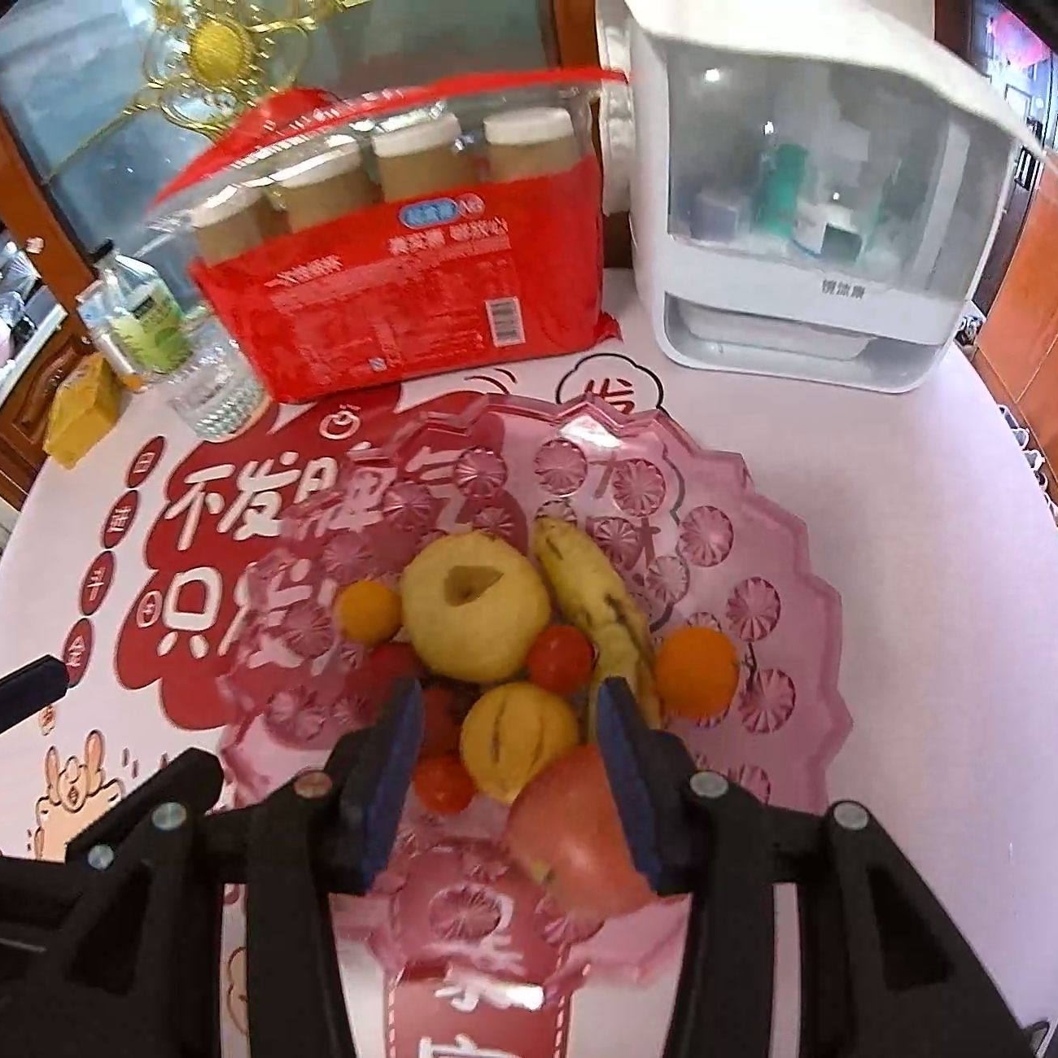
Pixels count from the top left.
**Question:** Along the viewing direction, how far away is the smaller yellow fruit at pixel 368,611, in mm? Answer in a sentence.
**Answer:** Seen from the camera, the smaller yellow fruit at pixel 368,611 lies at a depth of 224 mm.

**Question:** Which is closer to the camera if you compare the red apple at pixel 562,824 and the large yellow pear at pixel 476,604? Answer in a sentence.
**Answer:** Of the red apple at pixel 562,824 and the large yellow pear at pixel 476,604, the one in front from the camera's view is the red apple.

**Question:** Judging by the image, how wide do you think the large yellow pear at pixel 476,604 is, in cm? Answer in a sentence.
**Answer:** The large yellow pear at pixel 476,604 is approximately 6.6 cm in width.

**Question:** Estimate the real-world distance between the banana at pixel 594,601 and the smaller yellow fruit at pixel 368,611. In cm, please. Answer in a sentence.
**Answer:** The smaller yellow fruit at pixel 368,611 lies at a distance from the banana at pixel 594,601 of about 10.3 cm.

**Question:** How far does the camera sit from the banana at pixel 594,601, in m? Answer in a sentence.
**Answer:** Seen from the camera, the banana at pixel 594,601 lies at a depth of 0.218 m.

